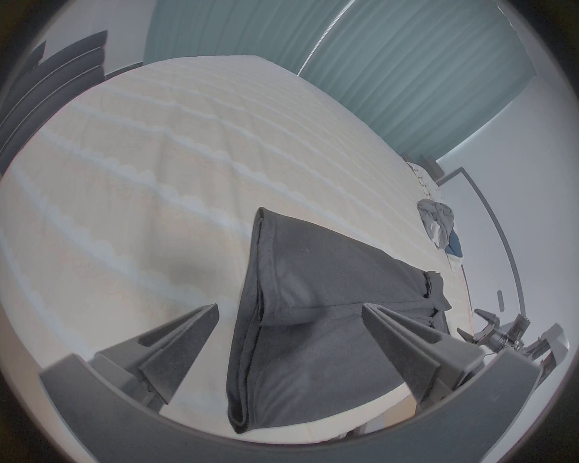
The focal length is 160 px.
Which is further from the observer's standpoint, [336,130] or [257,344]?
[336,130]

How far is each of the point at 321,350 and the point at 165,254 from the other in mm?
159

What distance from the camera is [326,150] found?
1.062 feet

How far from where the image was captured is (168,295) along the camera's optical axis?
3.72 inches

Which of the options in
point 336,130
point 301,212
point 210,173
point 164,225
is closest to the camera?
point 164,225

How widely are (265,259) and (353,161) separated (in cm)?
38.2

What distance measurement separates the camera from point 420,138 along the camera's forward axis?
1151 millimetres

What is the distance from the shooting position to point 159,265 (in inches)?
3.93

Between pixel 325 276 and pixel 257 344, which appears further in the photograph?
pixel 325 276

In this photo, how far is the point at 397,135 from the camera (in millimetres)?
1202

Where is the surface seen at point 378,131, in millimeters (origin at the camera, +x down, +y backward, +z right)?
(-978, -1222, 885)

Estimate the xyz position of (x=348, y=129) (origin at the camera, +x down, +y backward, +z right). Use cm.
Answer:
(-41.6, -54.1, 24.6)

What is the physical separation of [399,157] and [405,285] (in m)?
1.295

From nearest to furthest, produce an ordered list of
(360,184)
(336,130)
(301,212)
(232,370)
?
(232,370), (301,212), (360,184), (336,130)

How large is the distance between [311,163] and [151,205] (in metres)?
0.244

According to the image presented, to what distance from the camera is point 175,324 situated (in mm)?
59

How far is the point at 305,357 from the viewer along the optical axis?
11.2 cm

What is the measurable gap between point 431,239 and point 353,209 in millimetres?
552

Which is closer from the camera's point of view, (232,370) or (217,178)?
(232,370)

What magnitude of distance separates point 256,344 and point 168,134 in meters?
0.249

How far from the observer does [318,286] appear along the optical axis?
14.6cm

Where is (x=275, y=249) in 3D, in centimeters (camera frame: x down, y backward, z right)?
(1.6, -14.6, -1.1)

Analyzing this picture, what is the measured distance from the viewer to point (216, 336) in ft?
0.323
